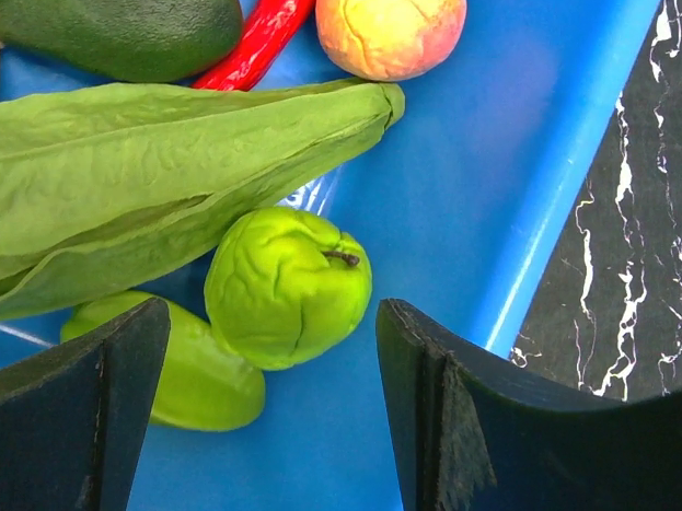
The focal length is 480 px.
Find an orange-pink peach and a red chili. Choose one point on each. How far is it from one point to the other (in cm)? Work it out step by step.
Orange-pink peach: at (388, 26), depth ≈ 20.1 cm
Red chili: at (278, 15), depth ≈ 21.8 cm
Offset in the image plane ≈ 4.9 cm
Depth offset = 21.8 − 20.1 = 1.7 cm
Straight-line distance = √(offset in the image plane² + depth offset²) = √(4.9² + 1.7²) = 5.2 cm
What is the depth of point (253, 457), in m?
0.215
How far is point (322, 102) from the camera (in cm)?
21.2
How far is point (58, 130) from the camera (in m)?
0.176
